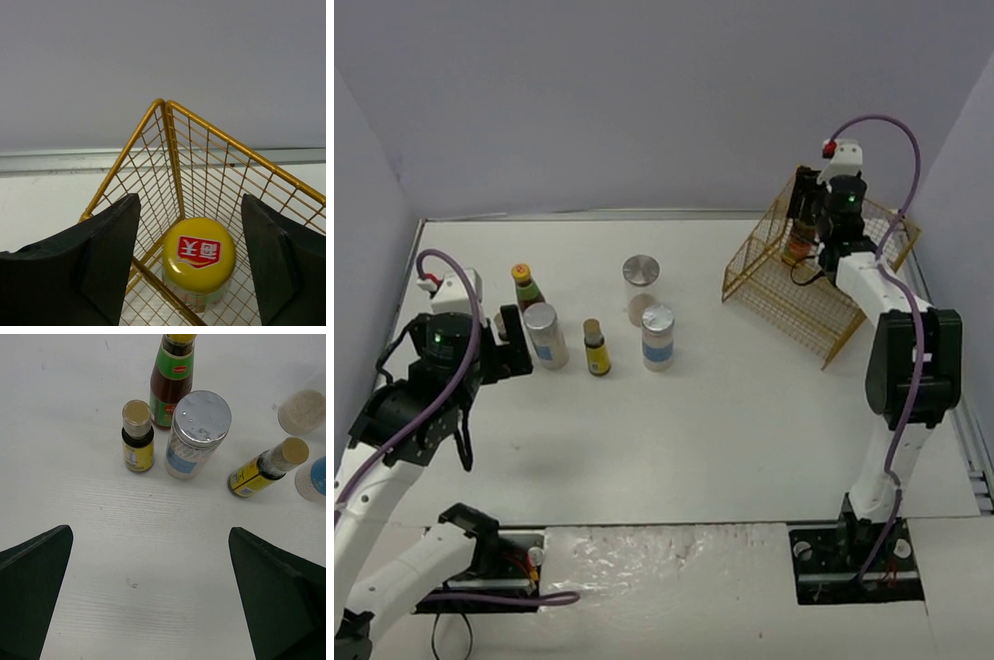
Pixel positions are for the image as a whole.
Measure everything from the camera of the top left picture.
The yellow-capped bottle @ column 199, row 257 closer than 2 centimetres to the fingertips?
no
